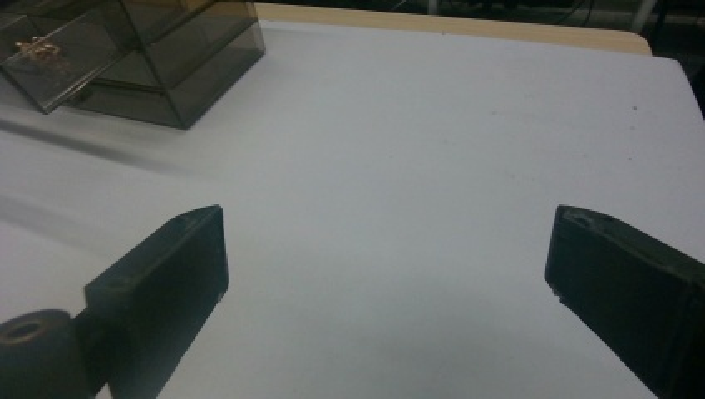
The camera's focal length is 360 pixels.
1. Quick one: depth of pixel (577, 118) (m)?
around 0.265 metres
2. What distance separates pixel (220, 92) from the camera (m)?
around 0.316 metres
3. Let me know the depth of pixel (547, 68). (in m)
around 0.311 metres
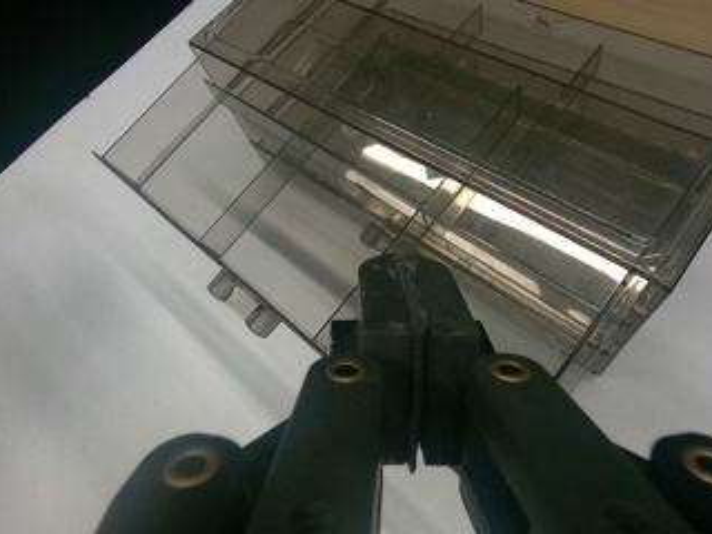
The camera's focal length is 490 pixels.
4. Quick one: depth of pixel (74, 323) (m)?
around 0.318 metres
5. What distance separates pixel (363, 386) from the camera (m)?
around 0.069 metres
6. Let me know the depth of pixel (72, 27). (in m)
around 0.461 metres
